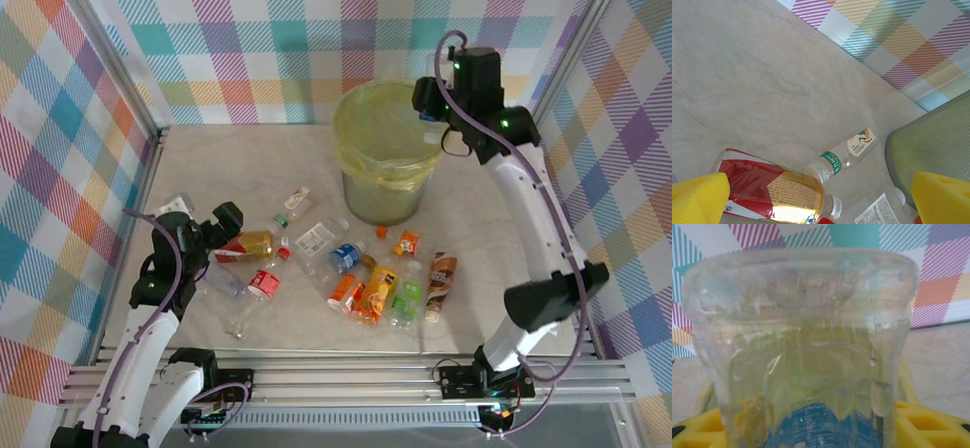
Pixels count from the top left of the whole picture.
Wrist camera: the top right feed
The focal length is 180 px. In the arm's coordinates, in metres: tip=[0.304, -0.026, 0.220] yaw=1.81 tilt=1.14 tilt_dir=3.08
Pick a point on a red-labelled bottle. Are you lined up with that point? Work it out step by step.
Red-labelled bottle: pixel (769, 191)
Spot straight below the gripper: (746, 210)
Gap right in the image ≈ 0.020 m
Gap up in the image ≈ 0.020 m
Image right, in the arm's axes = (cos(yaw), sin(yaw)) = (cos(1.81), sin(1.81)) = (-0.237, 0.972)
Image up, in the arm's axes = (-sin(yaw), cos(yaw)) = (-0.972, -0.237)
Move = gap right × image right + gap up × image up = 0.020 × (-0.237, 0.972) + 0.020 × (-0.972, -0.237) = (-0.024, 0.015) m
Target = tip + move = (0.304, -0.026) + (-0.024, 0.015) = (0.280, -0.011) m
Length of the move = √((-0.024)² + 0.015²) = 0.028 m
Lined up (within 0.02 m)? 0.028 ≥ 0.02, so no
